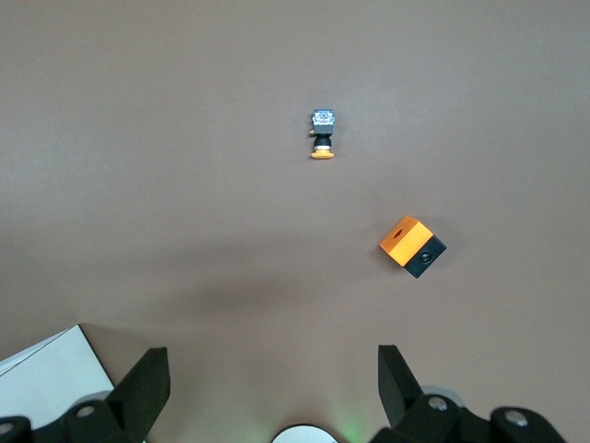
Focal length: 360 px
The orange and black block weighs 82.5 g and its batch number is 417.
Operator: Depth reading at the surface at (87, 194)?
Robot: Looks like 0.642 meters.
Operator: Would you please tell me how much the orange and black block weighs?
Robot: 82.5 g
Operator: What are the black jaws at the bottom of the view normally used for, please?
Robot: Grasping and holding objects
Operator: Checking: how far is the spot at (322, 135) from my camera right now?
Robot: 0.593 meters or so.
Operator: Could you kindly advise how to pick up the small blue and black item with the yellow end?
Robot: Grip it gently by its sides
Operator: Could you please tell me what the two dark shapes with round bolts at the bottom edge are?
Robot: The gripper's fingers
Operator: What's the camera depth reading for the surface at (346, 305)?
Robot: The camera is 0.664 meters from the surface at (346, 305).
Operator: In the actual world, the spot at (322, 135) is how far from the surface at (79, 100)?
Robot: Close to 0.427 meters.
